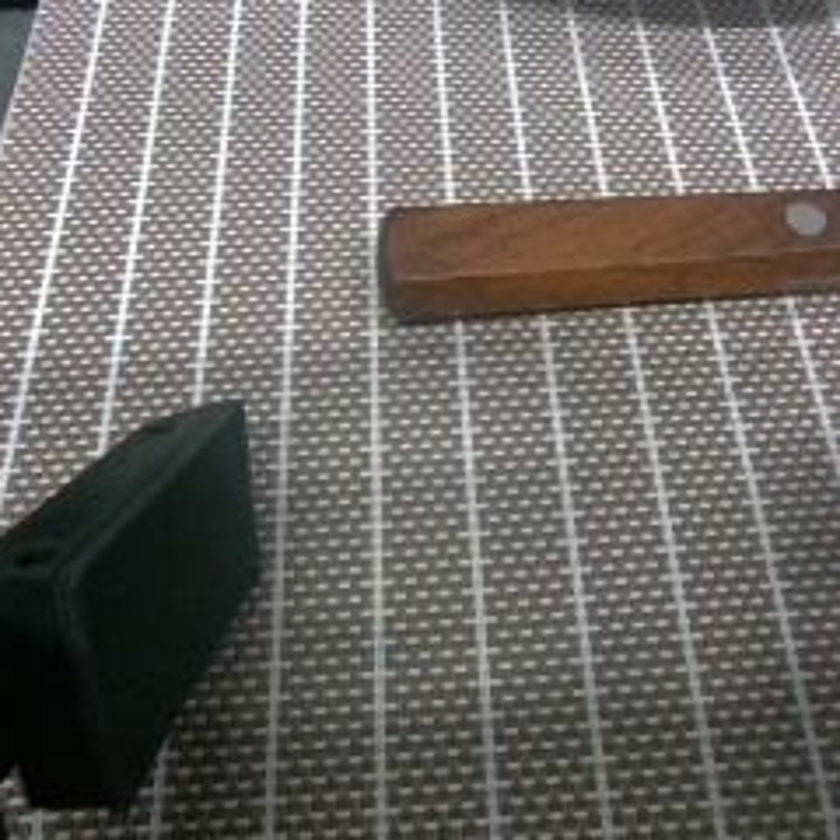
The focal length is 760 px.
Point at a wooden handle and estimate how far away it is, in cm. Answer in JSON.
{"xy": [537, 253], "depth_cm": 10.7}
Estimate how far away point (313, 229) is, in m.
0.12
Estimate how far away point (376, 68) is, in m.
0.14
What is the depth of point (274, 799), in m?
0.09
